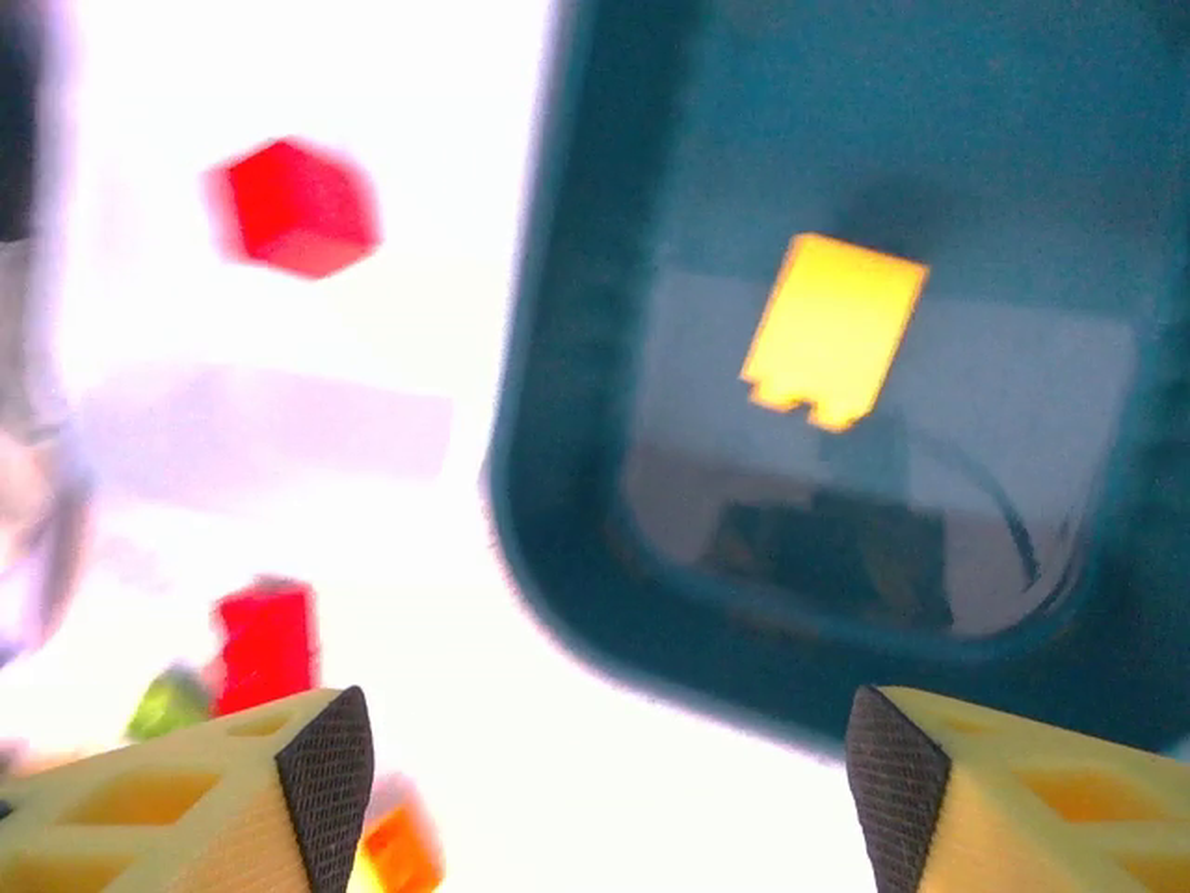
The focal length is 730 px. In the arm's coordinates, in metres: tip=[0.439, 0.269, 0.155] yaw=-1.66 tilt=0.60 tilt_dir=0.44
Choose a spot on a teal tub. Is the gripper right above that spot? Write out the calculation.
Teal tub: pixel (612, 373)
Going straight down, the gripper lands at: (755, 589)
Gap right in the picture ~ -0.041 m
Gap up in the picture ~ 0.068 m
Picture right, in the arm's axes = (cos(yaw), sin(yaw)) = (cos(-1.66), sin(-1.66)) = (-0.089, -0.996)
Picture up, in the arm's axes = (-sin(yaw), cos(yaw)) = (0.996, -0.089)
Move = gap right * picture right + gap up * picture up = -0.041 * (-0.089, -0.996) + 0.068 * (0.996, -0.089) = (0.071, 0.035) m
Goal = tip + move = (0.439, 0.269) + (0.071, 0.035) = (0.510, 0.304) m
Length of the move = sqrt(0.071**2 + 0.035**2) = 0.079 m
Lined up (within 0.02 m)? 0.079 >= 0.02, so no
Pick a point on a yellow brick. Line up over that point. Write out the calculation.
Yellow brick: pixel (833, 330)
Going straight down, the gripper lands at: (755, 589)
Gap right in the picture ~ 0.026 m
Gap up in the picture ~ 0.070 m
Picture right, in the arm's axes = (cos(yaw), sin(yaw)) = (cos(-1.66), sin(-1.66)) = (-0.089, -0.996)
Picture up, in the arm's axes = (-sin(yaw), cos(yaw)) = (0.996, -0.089)
Move = gap right * picture right + gap up * picture up = 0.026 * (-0.089, -0.996) + 0.070 * (0.996, -0.089) = (0.067, -0.032) m
Goal = tip + move = (0.439, 0.269) + (0.067, -0.032) = (0.506, 0.237) m
Length of the move = sqrt(0.067**2 + (-0.032)**2) = 0.074 m
Already lined up (within 0.02 m)? 0.074 >= 0.02, so no
